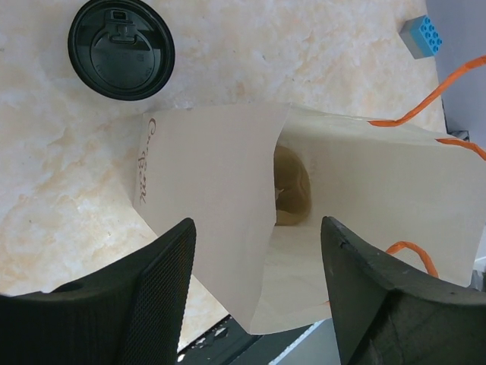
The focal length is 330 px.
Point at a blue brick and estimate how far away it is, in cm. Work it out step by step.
Position in the image: (419, 33)
Opposite edges: (410, 19), (432, 55)
Span in pixels = √((432 - 410)² + (55 - 19)²) = 42 px
Actual span ≈ 7.3 cm
Depth = focal length × actual span / span in pixels = 330 × 7.3 / 42 = 57.4 cm
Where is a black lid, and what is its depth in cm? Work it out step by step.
Position in the image: (119, 41)
Opposite edges: (68, 50), (174, 50)
Span in pixels = 174 - 68 = 106 px
Actual span ≈ 9.4 cm
Depth = focal length × actual span / span in pixels = 330 × 9.4 / 106 = 29.3 cm
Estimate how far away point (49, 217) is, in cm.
33.8
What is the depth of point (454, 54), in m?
0.664
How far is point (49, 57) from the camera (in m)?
0.320
